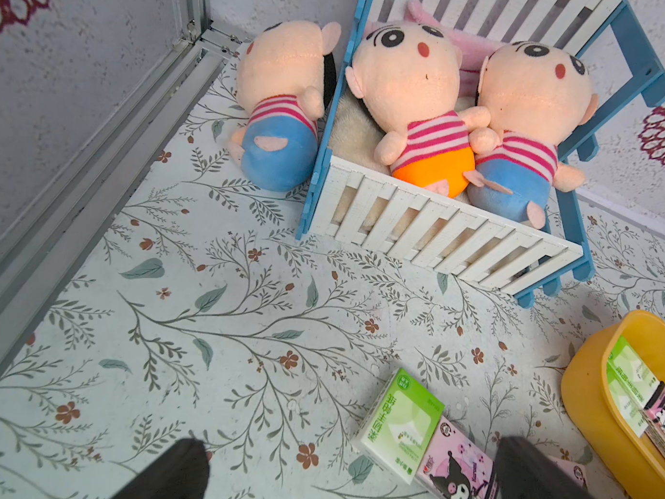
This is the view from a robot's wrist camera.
Does the yellow storage box at pixel (585,385) come after or before the image centre in a right-to-left scan? before
Swinging the camera right or left would put the yellow storage box at pixel (585,385) closer to the centre of view. Which is it? right
